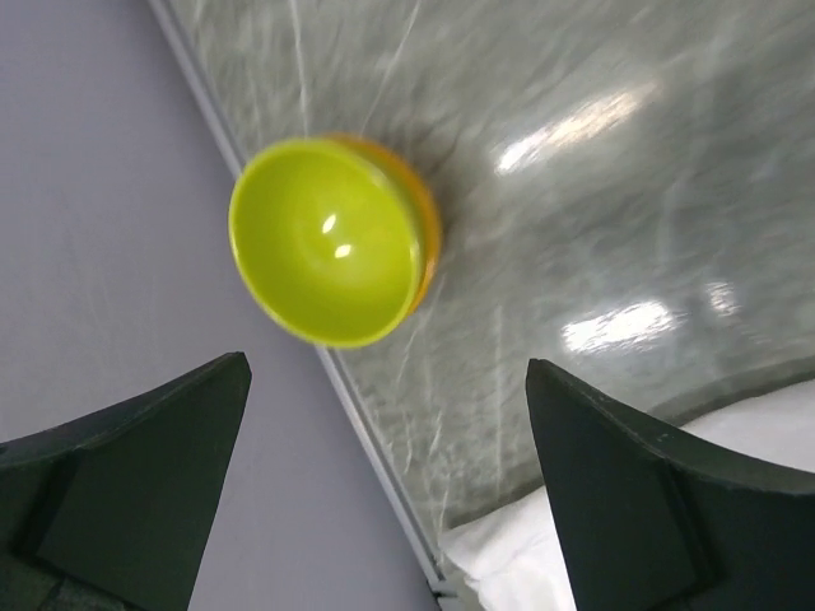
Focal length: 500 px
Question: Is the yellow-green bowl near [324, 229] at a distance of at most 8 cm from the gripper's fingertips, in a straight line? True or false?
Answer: false

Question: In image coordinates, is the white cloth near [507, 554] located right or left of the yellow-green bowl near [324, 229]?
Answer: right

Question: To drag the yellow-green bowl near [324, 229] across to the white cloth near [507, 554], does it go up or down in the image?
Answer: down

